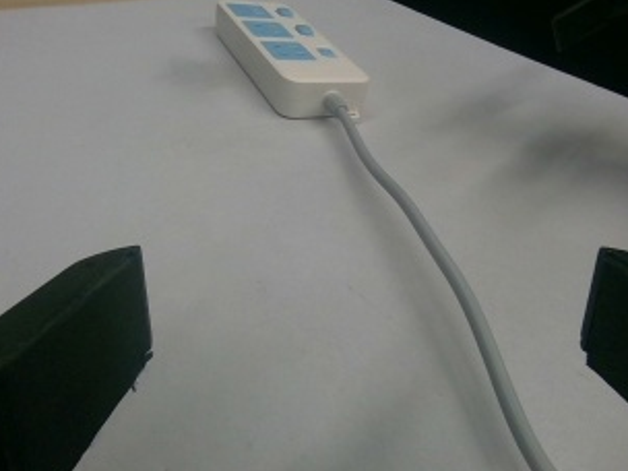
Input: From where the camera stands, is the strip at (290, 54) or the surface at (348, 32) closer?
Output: the strip at (290, 54)
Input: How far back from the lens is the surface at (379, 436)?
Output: 0.158 m
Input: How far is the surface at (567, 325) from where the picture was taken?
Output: 0.217 m
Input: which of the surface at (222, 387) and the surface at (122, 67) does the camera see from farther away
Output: the surface at (122, 67)
